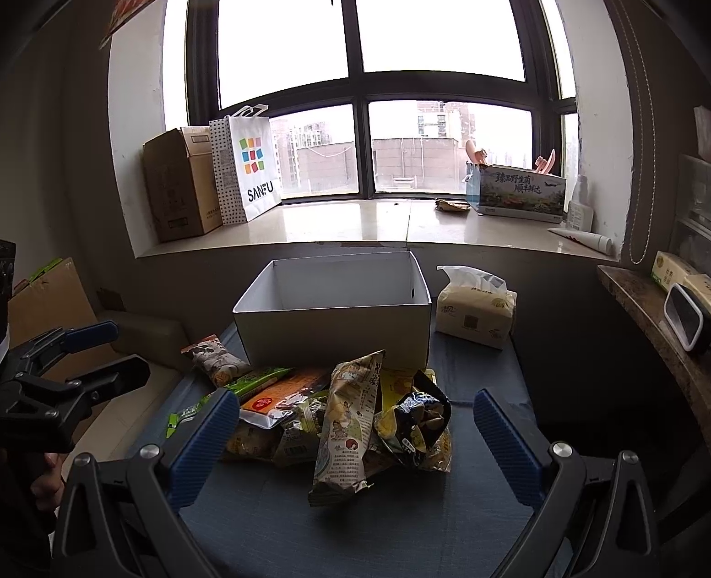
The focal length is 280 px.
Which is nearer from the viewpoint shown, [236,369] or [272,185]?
[236,369]

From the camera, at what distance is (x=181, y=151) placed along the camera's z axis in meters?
0.710

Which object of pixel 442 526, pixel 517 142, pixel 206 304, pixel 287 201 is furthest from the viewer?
pixel 287 201

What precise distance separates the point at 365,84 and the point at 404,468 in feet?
3.813

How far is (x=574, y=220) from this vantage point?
0.605 metres

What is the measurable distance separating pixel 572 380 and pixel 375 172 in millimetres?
1033

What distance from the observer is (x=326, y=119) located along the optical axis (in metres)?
1.001

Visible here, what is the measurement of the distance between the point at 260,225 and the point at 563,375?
3.384 ft

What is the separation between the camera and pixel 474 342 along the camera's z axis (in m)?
0.466

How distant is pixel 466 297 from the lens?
0.454m

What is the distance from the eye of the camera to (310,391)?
1.088ft

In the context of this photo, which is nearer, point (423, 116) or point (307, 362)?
point (307, 362)

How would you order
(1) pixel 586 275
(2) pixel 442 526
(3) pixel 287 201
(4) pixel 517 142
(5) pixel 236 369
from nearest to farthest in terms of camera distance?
(2) pixel 442 526 < (5) pixel 236 369 < (1) pixel 586 275 < (4) pixel 517 142 < (3) pixel 287 201

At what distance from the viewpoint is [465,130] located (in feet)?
3.006

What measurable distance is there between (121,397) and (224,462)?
2.457ft

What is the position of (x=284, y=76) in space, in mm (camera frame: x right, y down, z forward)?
(-297, -925, 933)

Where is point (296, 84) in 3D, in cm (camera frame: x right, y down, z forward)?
(-24.3, -87.4, 94.5)

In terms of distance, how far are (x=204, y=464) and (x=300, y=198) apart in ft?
3.917

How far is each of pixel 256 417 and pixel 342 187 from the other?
1.033 meters

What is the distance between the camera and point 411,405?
257mm

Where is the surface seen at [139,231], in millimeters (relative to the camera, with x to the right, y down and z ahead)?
(-777, -225, 784)

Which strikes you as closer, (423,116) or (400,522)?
(400,522)

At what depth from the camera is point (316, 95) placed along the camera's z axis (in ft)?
3.048
